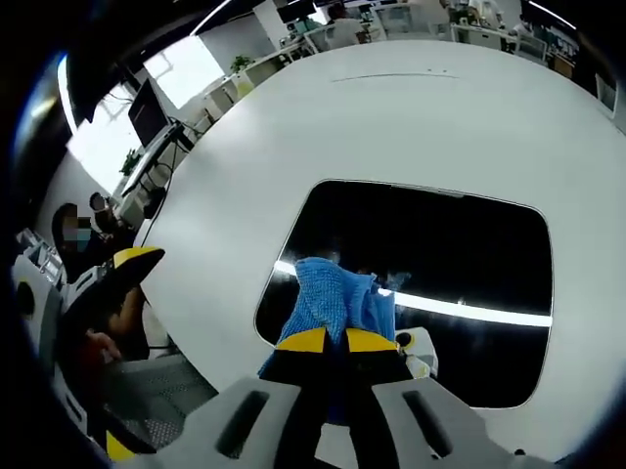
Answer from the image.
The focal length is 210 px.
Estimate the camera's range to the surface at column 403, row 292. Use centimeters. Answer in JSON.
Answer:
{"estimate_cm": 12.9}
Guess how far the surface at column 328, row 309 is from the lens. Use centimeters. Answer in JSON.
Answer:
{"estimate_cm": 10.5}
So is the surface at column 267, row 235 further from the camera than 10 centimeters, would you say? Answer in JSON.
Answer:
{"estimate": true}
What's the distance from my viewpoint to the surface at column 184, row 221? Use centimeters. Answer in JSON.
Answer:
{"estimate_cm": 30.5}
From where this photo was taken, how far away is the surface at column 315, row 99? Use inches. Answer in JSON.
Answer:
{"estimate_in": 14.1}
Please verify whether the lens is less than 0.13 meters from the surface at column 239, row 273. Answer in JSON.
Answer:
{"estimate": false}
